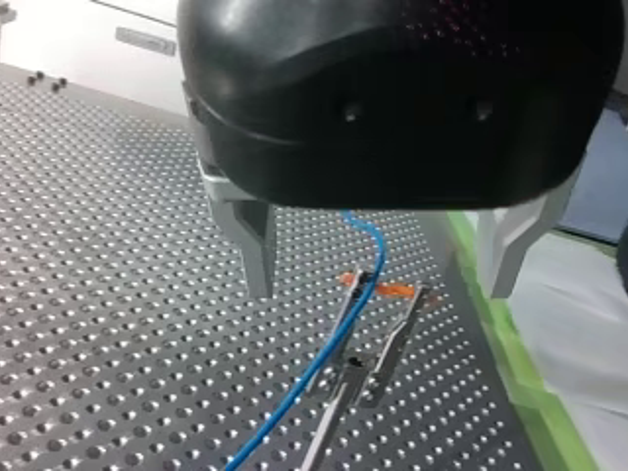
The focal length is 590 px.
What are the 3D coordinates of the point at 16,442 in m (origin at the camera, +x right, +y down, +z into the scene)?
(-0.154, 0.108, 0.313)

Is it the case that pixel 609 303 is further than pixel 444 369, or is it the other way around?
pixel 609 303

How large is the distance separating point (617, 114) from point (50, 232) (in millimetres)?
1273

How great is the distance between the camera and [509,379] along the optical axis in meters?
0.50

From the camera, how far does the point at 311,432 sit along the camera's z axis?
377 mm

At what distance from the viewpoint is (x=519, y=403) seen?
0.47m

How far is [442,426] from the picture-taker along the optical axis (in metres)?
0.42

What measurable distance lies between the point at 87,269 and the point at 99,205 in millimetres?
110

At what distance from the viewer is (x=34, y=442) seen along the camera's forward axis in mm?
314

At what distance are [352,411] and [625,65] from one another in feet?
3.79

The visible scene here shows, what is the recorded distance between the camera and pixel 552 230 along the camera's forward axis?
3.051 feet

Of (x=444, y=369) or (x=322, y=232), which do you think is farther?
(x=322, y=232)

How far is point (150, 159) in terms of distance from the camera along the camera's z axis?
26.58 inches

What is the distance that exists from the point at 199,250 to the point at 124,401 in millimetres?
201

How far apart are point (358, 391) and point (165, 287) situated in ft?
0.84

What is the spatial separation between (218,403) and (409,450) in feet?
0.42

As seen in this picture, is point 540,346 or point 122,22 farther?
point 122,22

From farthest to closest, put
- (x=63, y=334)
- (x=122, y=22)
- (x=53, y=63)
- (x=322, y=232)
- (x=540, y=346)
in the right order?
(x=122, y=22) > (x=53, y=63) > (x=322, y=232) > (x=540, y=346) > (x=63, y=334)

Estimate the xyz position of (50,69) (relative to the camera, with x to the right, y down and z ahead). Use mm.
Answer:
(-380, -238, 884)

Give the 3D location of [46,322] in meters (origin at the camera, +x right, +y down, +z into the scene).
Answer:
(-0.177, 0.058, 0.400)

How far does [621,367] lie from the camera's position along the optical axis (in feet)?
1.95

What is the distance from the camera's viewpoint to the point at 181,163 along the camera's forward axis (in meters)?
0.69

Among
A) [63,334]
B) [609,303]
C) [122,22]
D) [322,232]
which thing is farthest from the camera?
[122,22]
